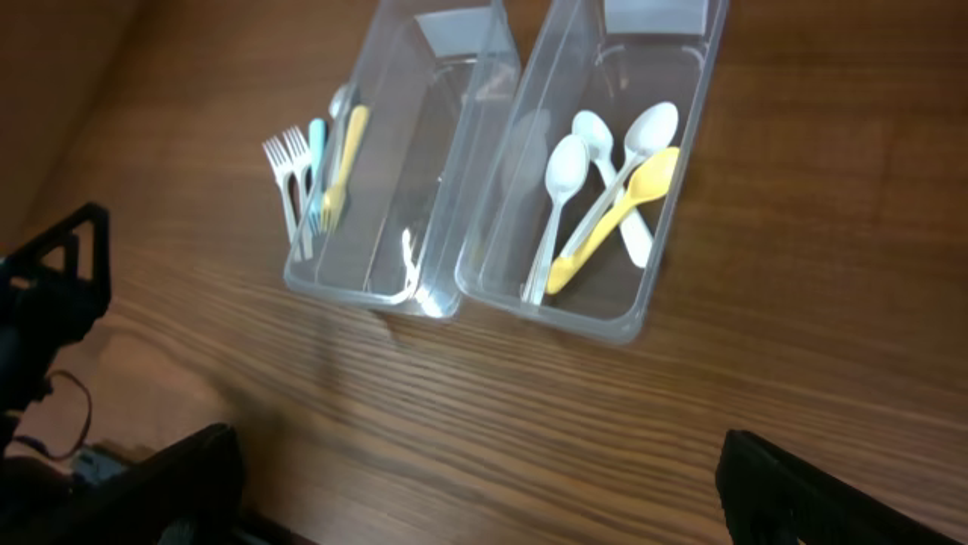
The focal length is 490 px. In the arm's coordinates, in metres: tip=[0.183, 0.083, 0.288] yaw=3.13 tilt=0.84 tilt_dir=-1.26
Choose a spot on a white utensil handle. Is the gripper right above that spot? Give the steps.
White utensil handle: at (637, 236)
Spot straight below the gripper: (613, 454)
Error right in the picture ≈ 0.034 m
Error up in the picture ≈ 0.166 m
Picture right, in the arm's axes = (cos(yaw), sin(yaw)) = (cos(3.13), sin(3.13)) = (-1.000, 0.012)
Picture up, in the arm's axes = (-sin(yaw), cos(yaw)) = (-0.012, -1.000)
Move = error right * picture right + error up * picture up = 0.034 * (-1.000, 0.012) + 0.166 * (-0.012, -1.000) = (-0.036, -0.166) m
New position = tip + move = (0.183, 0.083) + (-0.036, -0.166) = (0.147, -0.083) m
Distance to move = sqrt((-0.036)^2 + (-0.166)^2) = 0.170 m
Lined up (within 0.02 m)? 0.170 >= 0.02, so no
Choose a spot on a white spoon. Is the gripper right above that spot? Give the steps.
White spoon: at (651, 133)
Spot straight below the gripper: (613, 454)
Error right in the picture ≈ 0.054 m
Error up in the picture ≈ 0.259 m
Picture right, in the arm's axes = (cos(yaw), sin(yaw)) = (cos(3.13), sin(3.13)) = (-1.000, 0.012)
Picture up, in the arm's axes = (-sin(yaw), cos(yaw)) = (-0.012, -1.000)
Move = error right * picture right + error up * picture up = 0.054 * (-1.000, 0.012) + 0.259 * (-0.012, -1.000) = (-0.057, -0.258) m
New position = tip + move = (0.183, 0.083) + (-0.057, -0.258) = (0.126, -0.175) m
Distance to move = sqrt((-0.057)^2 + (-0.258)^2) = 0.264 m
Lined up (within 0.02 m)? 0.264 >= 0.02, so no
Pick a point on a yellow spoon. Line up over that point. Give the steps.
Yellow spoon: at (651, 182)
Spot straight below the gripper: (613, 454)
Error right in the picture ≈ 0.050 m
Error up in the picture ≈ 0.211 m
Picture right, in the arm's axes = (cos(yaw), sin(yaw)) = (cos(3.13), sin(3.13)) = (-1.000, 0.012)
Picture up, in the arm's axes = (-sin(yaw), cos(yaw)) = (-0.012, -1.000)
Move = error right * picture right + error up * picture up = 0.050 * (-1.000, 0.012) + 0.211 * (-0.012, -1.000) = (-0.053, -0.210) m
New position = tip + move = (0.183, 0.083) + (-0.053, -0.210) = (0.130, -0.127) m
Distance to move = sqrt((-0.053)^2 + (-0.210)^2) = 0.217 m
Already lined up (within 0.02 m)? 0.217 >= 0.02, so no
